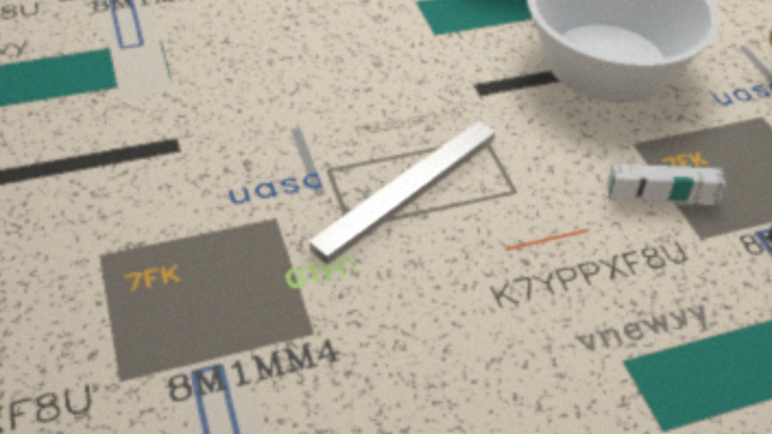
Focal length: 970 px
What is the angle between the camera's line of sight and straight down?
43°
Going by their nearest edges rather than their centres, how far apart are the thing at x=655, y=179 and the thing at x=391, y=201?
7 cm
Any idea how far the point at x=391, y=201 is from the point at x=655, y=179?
14 cm
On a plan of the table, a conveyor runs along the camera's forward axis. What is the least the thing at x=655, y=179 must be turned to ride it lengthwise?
89°
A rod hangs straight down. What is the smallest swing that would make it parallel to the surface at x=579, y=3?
23°
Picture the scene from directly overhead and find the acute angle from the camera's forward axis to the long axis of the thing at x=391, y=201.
42°
